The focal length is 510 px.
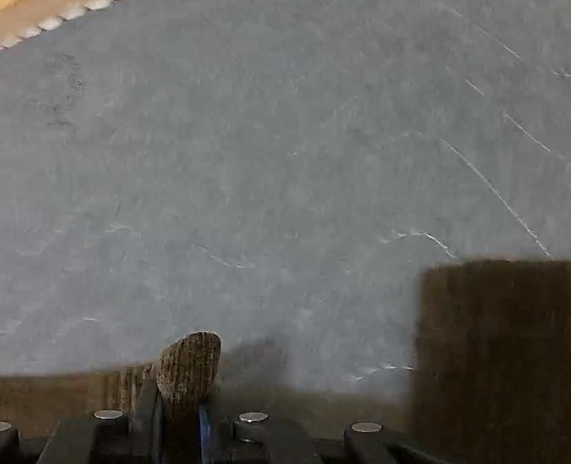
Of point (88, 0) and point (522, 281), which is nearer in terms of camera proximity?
point (522, 281)

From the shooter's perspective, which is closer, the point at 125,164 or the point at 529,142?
the point at 529,142

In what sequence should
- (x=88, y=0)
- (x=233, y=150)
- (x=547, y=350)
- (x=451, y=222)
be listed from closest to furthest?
1. (x=547, y=350)
2. (x=451, y=222)
3. (x=233, y=150)
4. (x=88, y=0)

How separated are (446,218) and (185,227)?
4.43 inches

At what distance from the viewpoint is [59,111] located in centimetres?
33.3

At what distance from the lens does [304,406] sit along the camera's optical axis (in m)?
0.162

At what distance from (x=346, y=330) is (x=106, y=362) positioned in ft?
0.341

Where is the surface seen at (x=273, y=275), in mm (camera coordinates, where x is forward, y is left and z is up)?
(194, 5, -17)

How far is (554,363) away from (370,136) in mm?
118

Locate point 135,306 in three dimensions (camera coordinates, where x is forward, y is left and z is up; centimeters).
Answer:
(21.3, 6.4, -3.2)

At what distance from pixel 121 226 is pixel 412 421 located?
166 mm

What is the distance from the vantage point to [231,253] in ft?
0.681

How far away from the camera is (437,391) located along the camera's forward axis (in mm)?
148

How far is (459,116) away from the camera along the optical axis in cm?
20.1

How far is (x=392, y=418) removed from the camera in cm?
14.9

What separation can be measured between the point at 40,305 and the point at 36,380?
56 mm

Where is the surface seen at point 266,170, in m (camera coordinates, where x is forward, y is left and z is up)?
(0.224, 0.008, 0.027)

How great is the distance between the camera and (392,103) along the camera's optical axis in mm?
218

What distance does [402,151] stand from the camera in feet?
0.664

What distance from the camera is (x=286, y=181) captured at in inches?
8.56

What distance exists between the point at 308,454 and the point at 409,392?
0.078m

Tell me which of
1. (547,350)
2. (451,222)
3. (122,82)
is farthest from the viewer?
(122,82)

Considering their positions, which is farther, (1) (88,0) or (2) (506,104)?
(1) (88,0)
